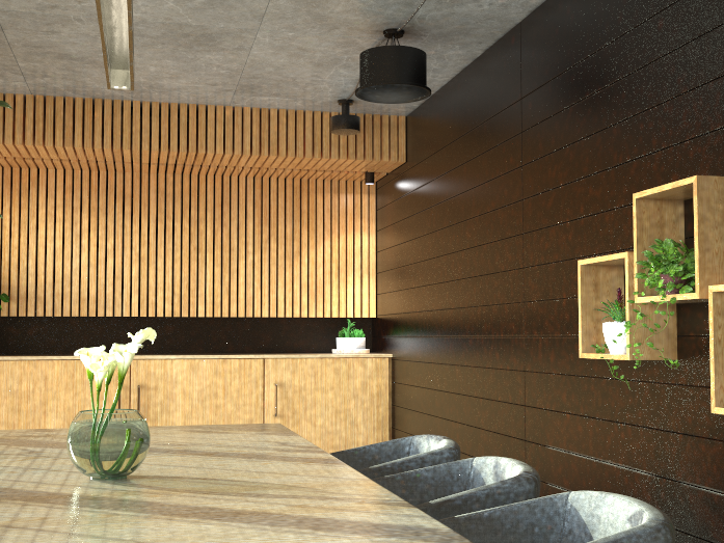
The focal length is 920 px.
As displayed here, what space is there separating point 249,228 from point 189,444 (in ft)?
16.9

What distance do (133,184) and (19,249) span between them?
1272 millimetres

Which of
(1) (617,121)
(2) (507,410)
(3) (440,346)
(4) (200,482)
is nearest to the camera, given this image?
(4) (200,482)

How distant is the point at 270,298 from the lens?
933cm

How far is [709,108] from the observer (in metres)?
3.99

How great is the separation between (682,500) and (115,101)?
19.2 ft

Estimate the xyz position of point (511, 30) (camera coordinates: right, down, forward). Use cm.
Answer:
(100, -161, 617)

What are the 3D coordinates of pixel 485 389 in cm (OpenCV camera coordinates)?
(88, 84, 652)

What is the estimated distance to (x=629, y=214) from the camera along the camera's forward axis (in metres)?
4.62

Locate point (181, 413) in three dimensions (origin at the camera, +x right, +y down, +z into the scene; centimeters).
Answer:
(-166, 131, 846)

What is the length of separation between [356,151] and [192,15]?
2824 mm

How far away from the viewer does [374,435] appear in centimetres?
887

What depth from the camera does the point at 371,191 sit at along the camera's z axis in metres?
9.66

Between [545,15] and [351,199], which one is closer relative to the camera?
[545,15]

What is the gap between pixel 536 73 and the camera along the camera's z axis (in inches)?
227

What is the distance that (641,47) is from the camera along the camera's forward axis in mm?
4549

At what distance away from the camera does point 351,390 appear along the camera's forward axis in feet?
29.0

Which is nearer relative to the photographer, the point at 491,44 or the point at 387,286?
the point at 491,44

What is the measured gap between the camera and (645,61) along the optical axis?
4506 mm

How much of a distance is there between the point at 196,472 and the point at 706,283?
2114mm

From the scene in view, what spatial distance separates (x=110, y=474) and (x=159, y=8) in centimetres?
350

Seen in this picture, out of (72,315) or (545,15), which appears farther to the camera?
(72,315)

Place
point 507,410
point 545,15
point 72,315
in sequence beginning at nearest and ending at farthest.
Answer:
1. point 545,15
2. point 507,410
3. point 72,315
